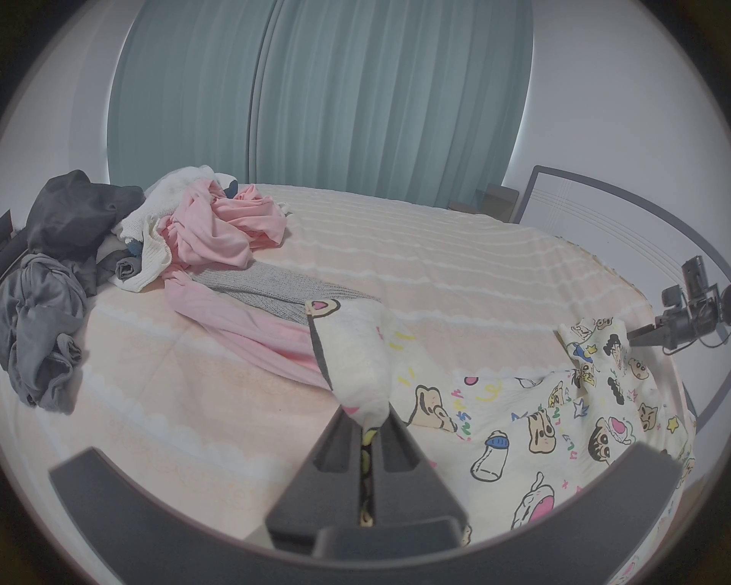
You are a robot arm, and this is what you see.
Is pixel [382, 246] or is pixel [532, 271] the farther one from the camera?
A) pixel [382, 246] B) pixel [532, 271]
Answer:
B)
For this image, determine the depth of pixel [355, 267].
A) 286 millimetres B) 606 millimetres
Answer:
A)
What's the camera depth reading for pixel [419, 304]?
A) 437 millimetres B) 235 millimetres
Answer:
B)
How far is pixel [502, 175] from me, looking through this camera?
A) 516 millimetres B) 1143 millimetres C) 347 millimetres D) 768 millimetres
Answer:
B)
Pixel [423, 170] and pixel [464, 242]: which of them is farther from the lens?
A) pixel [464, 242] B) pixel [423, 170]
Answer:
B)
